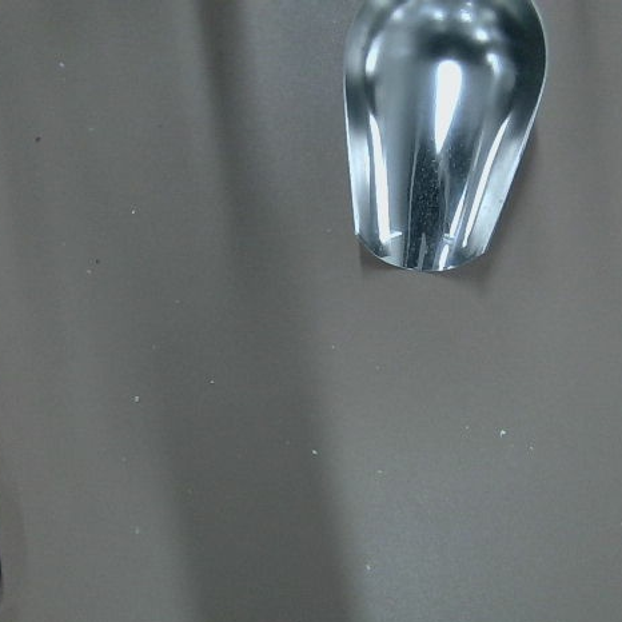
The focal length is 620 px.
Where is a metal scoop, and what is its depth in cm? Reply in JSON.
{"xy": [446, 74], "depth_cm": 30.3}
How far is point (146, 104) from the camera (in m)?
0.34
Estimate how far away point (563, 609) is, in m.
0.33
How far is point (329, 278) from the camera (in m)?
0.33
